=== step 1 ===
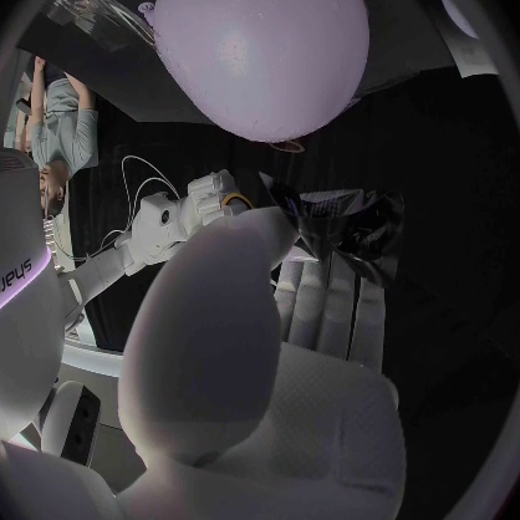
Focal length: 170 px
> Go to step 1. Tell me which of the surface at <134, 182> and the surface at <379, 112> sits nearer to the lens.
The surface at <379, 112>
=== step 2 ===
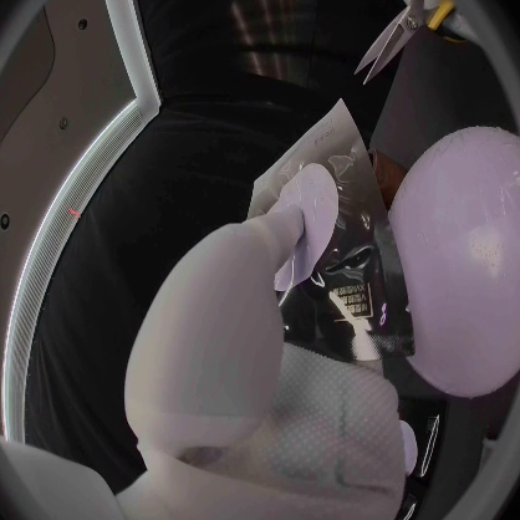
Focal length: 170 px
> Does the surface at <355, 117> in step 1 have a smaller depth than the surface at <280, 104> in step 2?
Yes
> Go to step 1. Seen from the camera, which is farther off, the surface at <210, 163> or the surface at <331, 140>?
The surface at <210, 163>
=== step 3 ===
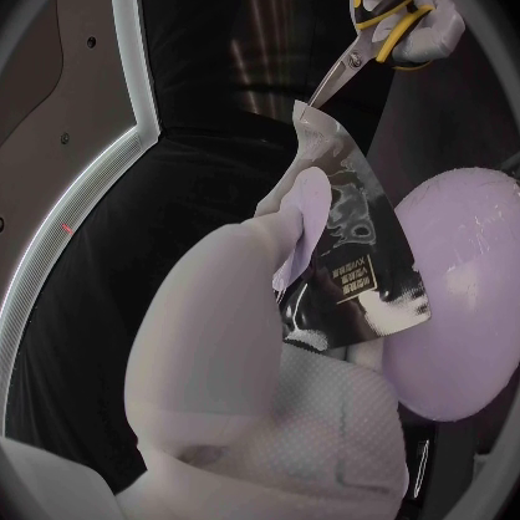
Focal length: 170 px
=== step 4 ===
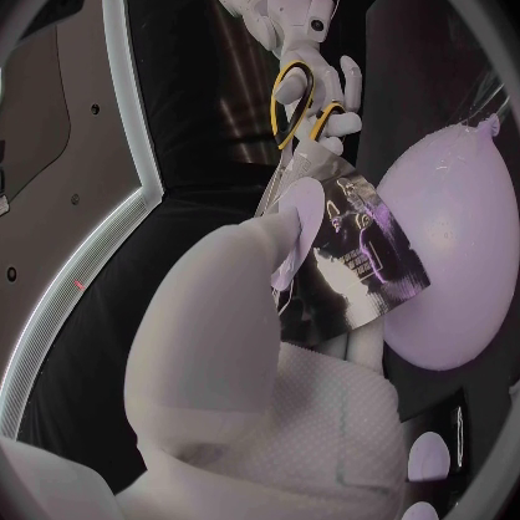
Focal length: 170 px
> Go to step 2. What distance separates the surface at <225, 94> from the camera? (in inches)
39.3 inches
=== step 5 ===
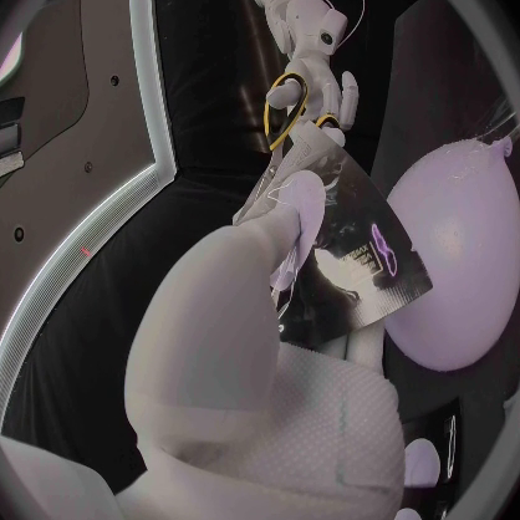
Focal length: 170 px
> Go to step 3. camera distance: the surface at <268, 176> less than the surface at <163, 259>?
No
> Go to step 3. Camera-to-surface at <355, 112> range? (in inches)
28.7 inches
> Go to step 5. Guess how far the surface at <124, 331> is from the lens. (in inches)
24.6 inches
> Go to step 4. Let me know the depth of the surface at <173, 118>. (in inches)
42.1 inches
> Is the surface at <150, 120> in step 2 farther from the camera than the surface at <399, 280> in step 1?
Yes
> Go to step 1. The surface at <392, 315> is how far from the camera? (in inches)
18.6 inches
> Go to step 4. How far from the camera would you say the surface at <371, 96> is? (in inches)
15.0 inches
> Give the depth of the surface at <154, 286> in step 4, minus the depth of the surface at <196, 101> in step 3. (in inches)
-6.0 inches
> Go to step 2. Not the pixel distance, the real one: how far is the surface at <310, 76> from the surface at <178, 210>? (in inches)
38.8 inches
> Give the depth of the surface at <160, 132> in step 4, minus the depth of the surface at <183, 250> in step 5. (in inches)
9.1 inches
